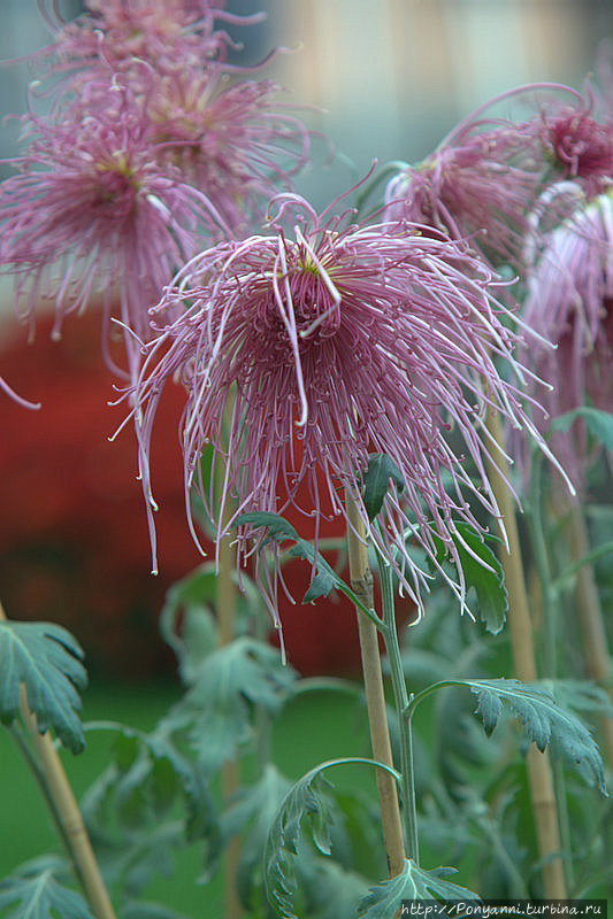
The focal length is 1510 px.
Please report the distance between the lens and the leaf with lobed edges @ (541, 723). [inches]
24.6 inches.
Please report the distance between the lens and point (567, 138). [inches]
30.6 inches.
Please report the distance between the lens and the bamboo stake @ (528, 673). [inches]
32.7 inches.
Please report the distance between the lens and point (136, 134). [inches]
30.4 inches.
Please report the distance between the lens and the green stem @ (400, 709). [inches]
25.3 inches.
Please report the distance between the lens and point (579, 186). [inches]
31.6 inches.
